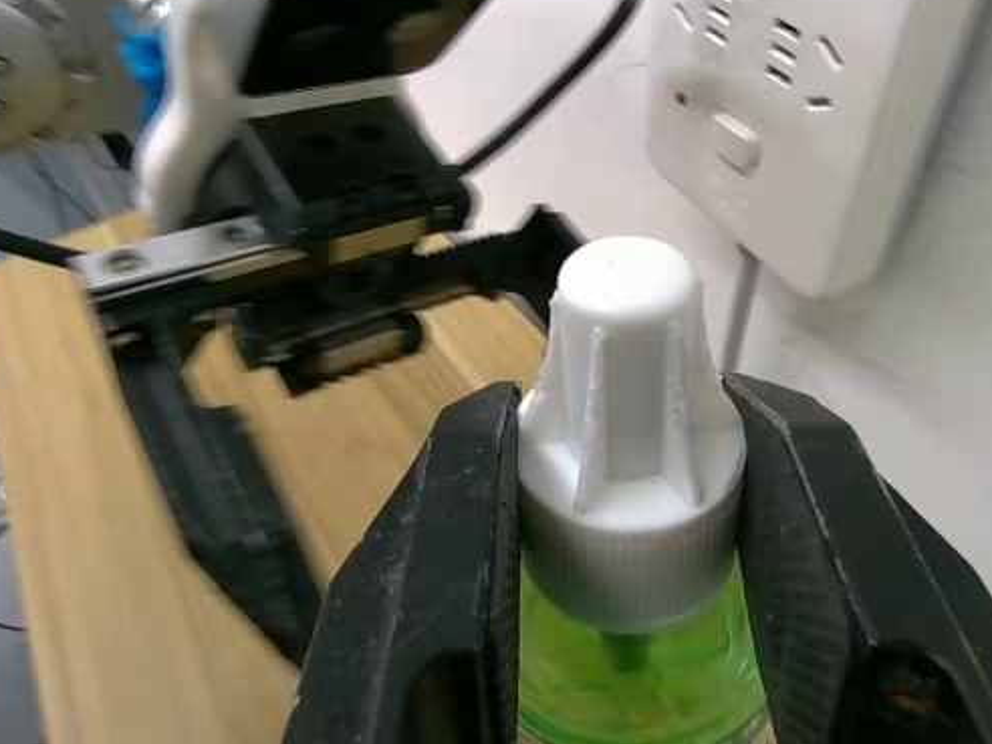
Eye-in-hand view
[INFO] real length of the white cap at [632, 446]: 4.3 cm.
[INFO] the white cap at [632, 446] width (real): 2.4 cm.
